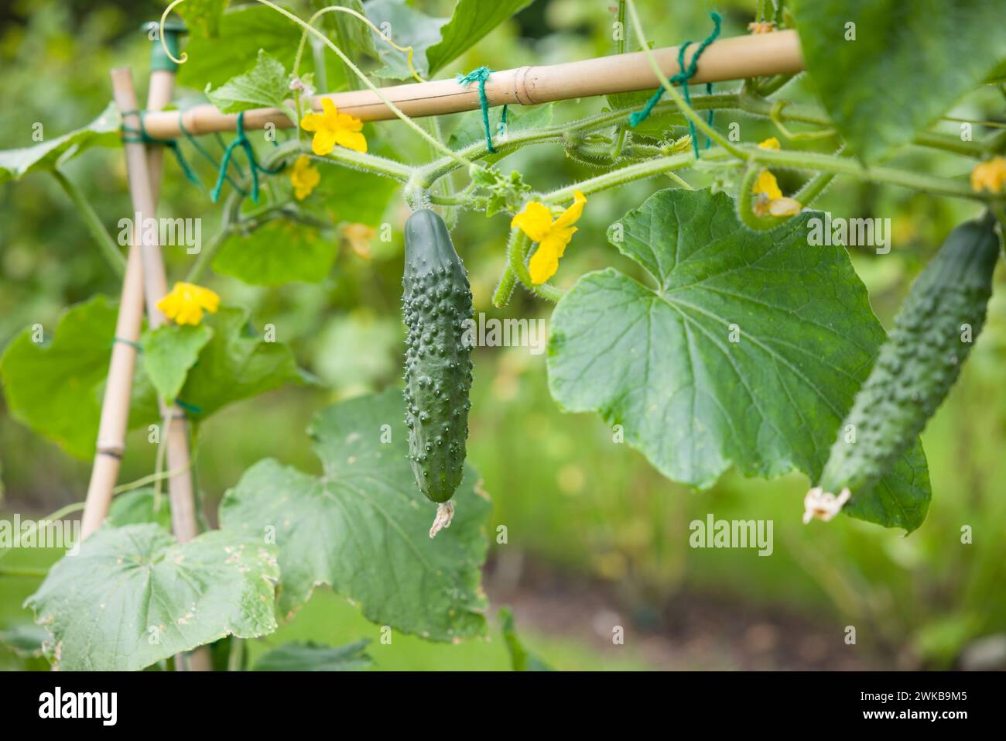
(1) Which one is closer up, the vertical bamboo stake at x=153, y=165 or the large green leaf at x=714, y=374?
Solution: large green leaf
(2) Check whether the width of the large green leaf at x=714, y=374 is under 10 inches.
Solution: yes
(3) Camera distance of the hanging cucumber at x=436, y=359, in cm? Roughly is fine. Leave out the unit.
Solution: 54
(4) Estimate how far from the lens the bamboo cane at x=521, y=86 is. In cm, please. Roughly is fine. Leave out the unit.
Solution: 57
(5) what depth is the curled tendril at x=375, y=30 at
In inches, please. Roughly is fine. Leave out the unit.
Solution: 24
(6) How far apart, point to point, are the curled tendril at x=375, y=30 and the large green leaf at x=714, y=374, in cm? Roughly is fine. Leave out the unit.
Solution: 23
